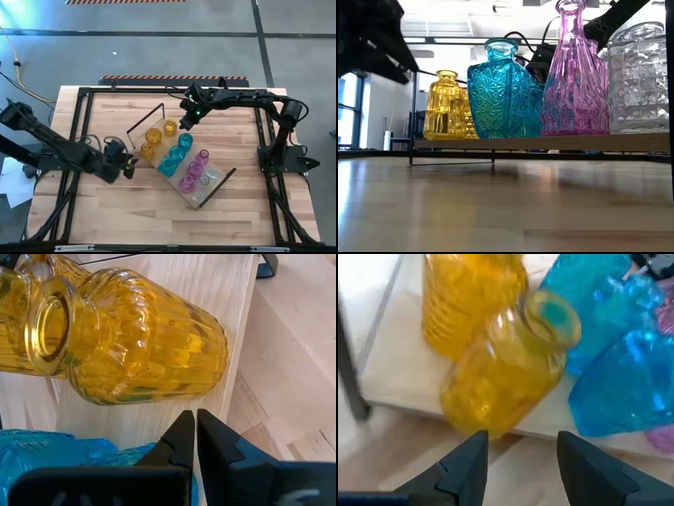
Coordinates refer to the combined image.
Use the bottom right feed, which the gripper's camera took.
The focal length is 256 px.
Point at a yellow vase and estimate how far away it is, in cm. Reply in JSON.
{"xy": [502, 372], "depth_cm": 15.0}
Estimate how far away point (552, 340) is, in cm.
14.2
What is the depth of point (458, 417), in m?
0.185
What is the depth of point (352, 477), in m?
0.197
